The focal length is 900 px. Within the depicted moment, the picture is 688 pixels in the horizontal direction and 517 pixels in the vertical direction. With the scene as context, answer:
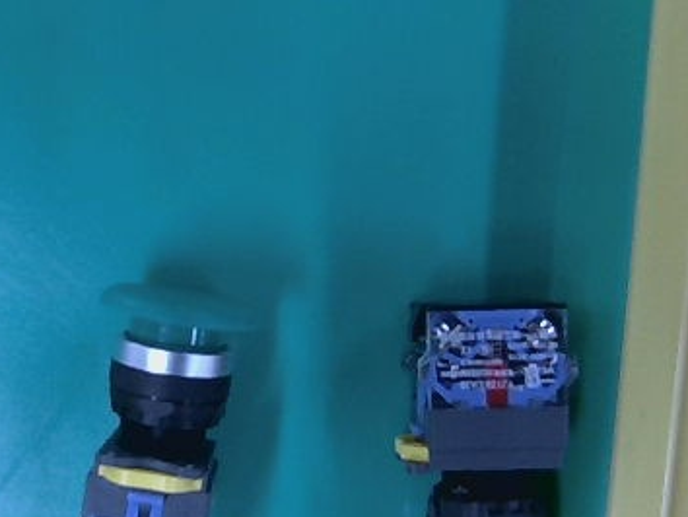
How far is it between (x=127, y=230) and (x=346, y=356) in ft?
0.218

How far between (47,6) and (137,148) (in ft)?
0.137

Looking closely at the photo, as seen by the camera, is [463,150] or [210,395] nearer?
[210,395]

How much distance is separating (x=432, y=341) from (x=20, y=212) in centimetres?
11.0

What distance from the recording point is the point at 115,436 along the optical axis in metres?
0.209

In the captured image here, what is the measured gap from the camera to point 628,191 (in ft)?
0.716

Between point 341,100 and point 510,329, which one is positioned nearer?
point 510,329

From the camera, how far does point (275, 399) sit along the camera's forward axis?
9.37 inches

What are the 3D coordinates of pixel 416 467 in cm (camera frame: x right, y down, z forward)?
(1.8, 5.1, 21.9)

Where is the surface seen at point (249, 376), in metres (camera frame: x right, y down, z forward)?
(-0.025, 0.031, 0.237)

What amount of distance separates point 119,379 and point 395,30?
0.111 metres

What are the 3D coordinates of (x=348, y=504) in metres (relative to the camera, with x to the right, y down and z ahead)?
(0.001, 0.066, 0.241)

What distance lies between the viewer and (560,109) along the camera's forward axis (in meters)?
0.239

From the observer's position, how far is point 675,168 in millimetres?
216

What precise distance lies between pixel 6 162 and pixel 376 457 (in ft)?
0.407

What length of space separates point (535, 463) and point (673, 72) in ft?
0.311

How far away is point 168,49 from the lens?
0.230 meters

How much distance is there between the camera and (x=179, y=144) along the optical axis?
0.760 ft

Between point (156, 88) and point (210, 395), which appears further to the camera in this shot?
point (156, 88)

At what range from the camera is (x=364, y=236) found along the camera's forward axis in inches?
9.34

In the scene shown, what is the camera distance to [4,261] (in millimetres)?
229
